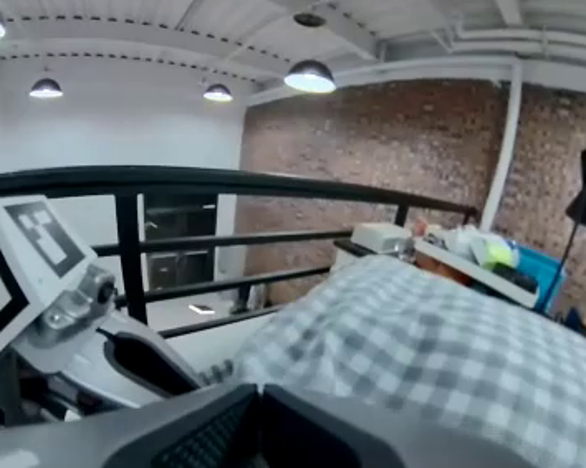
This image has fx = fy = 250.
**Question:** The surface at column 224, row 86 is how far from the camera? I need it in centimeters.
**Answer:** 440.2cm

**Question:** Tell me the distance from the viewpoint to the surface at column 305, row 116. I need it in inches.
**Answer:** 181.2in

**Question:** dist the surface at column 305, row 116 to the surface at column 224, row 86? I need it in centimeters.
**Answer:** 164.4cm

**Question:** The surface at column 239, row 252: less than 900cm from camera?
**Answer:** Yes

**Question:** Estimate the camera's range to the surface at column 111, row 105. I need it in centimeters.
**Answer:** 427.8cm

